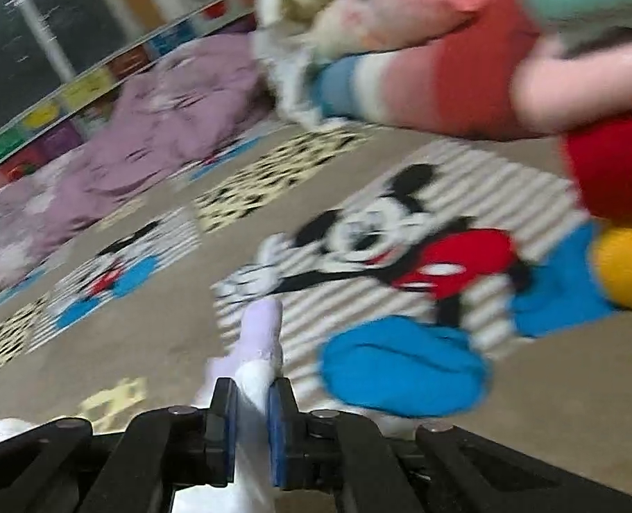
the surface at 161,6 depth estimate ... 158.8 cm
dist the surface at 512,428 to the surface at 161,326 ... 38.2 cm
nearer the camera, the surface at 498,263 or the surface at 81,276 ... the surface at 498,263
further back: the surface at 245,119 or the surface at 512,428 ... the surface at 245,119
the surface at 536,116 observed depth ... 21.3 cm
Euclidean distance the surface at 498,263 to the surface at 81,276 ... 77.8 cm
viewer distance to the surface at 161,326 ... 50.4 cm
